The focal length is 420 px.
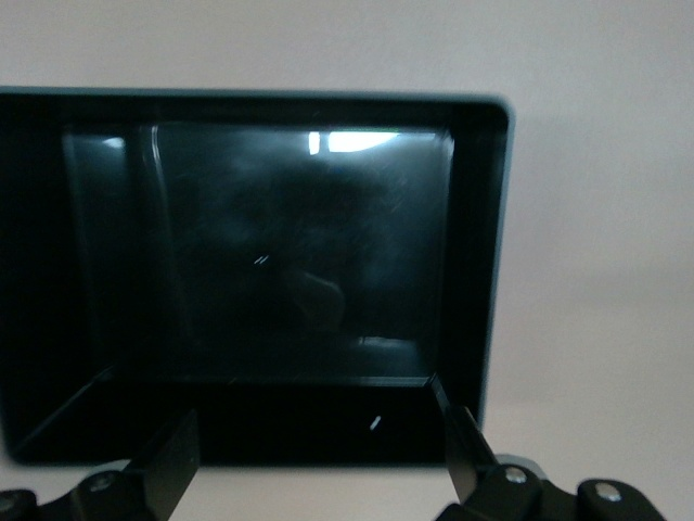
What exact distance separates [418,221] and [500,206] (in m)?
0.088

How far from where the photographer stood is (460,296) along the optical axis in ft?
1.048

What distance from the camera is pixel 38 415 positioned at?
0.310 meters

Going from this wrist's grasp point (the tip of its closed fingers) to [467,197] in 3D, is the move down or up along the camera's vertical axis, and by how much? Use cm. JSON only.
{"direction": "up", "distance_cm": 10.7}

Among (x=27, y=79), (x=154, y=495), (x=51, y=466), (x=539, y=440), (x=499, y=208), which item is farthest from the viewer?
(x=539, y=440)

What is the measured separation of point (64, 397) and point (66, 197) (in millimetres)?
161

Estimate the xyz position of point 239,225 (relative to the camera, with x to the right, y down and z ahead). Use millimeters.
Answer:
(-90, -30, 342)

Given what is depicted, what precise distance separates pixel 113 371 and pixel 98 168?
17.7 centimetres

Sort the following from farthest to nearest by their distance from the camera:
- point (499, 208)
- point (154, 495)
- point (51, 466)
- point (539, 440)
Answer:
point (539, 440)
point (51, 466)
point (499, 208)
point (154, 495)

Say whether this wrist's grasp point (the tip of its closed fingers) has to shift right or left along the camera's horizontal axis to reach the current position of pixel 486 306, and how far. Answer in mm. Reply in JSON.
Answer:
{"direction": "right", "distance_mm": 101}

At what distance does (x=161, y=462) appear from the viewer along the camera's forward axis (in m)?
0.119

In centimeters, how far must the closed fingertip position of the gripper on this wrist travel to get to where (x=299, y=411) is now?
19.3

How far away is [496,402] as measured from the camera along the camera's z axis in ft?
1.249

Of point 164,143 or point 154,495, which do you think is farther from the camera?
point 164,143

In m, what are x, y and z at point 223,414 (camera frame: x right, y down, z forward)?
(-0.102, 0.123, 0.340)

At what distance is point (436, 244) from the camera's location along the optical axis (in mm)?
346

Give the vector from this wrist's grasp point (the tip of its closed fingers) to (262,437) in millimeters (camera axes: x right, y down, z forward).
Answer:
(-55, 73, 152)

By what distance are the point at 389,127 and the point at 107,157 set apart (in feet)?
0.730

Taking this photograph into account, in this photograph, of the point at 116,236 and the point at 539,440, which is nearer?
the point at 116,236

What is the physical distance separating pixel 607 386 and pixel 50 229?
48.6 cm

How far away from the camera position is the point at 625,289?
0.354 m

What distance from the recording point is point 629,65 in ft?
1.018

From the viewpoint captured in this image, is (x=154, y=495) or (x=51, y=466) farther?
(x=51, y=466)

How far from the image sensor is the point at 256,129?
0.321 metres

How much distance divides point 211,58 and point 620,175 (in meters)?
0.329

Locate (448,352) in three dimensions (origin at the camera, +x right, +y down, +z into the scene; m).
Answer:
(0.081, 0.074, 0.344)

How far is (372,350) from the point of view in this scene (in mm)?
369
